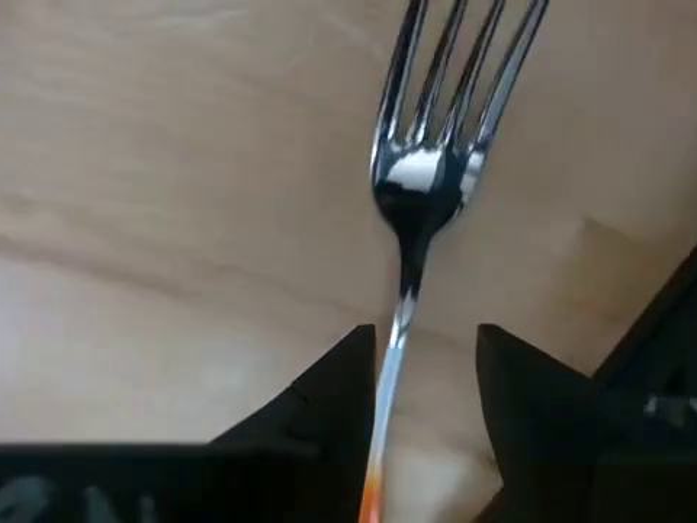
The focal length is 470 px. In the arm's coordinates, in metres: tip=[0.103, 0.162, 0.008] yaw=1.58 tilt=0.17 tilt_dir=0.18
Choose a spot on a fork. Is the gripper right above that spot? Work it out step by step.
Fork: pixel (427, 164)
Where the gripper would land: (425, 305)
Offset right in the picture ≈ -0.001 m
Offset up in the picture ≈ 0.037 m
Picture right, in the arm's axes = (cos(yaw), sin(yaw)) = (cos(1.58), sin(1.58)) = (-0.009, 1.000)
Picture up, in the arm's axes = (-sin(yaw), cos(yaw)) = (-1.000, -0.009)
Move = offset right · picture right + offset up · picture up = -0.001 · (-0.009, 1.000) + 0.037 · (-1.000, -0.009) = (-0.037, -0.001) m
Goal = tip + move = (0.103, 0.162) + (-0.037, -0.001) = (0.066, 0.161) m
Length of the move = √((-0.037)² + (-0.001)²) = 0.037 m
Lined up (within 0.02 m)? 0.037 ≥ 0.02, so no
